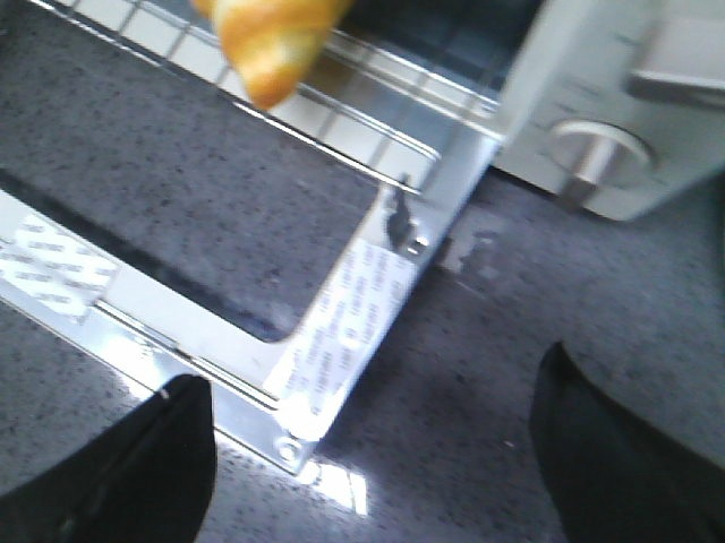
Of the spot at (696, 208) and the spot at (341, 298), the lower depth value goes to the spot at (341, 298).
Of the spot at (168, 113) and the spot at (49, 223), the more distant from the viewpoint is the spot at (168, 113).
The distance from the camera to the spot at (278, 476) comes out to 0.25 m.
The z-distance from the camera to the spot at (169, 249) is 0.27 m.
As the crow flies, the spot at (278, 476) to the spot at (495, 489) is 0.10 m.
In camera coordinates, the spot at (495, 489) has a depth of 0.25 m.
